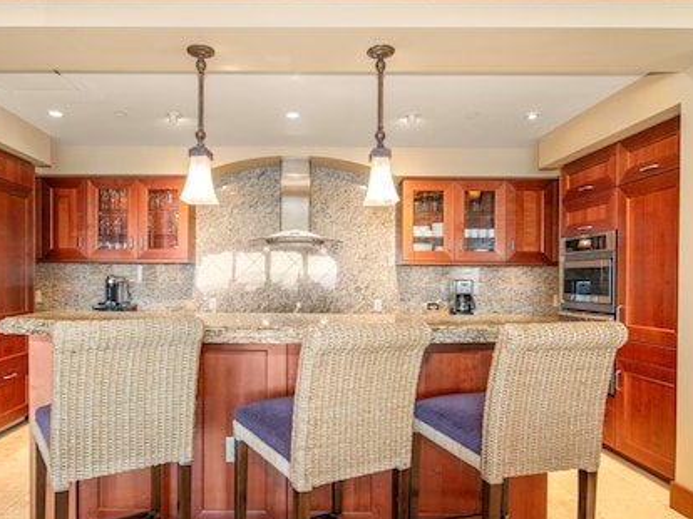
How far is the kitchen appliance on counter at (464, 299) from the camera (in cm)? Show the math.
Edge pixels: (463, 279), (463, 315)
Actual size: about 34.0 cm
Size in pixels = 315 - 279 = 36 px
Focal length: about 490 px
Distance from the camera = focal length * actual size / size in pixels = 490 * 34.0 / 36 = 462.8 cm
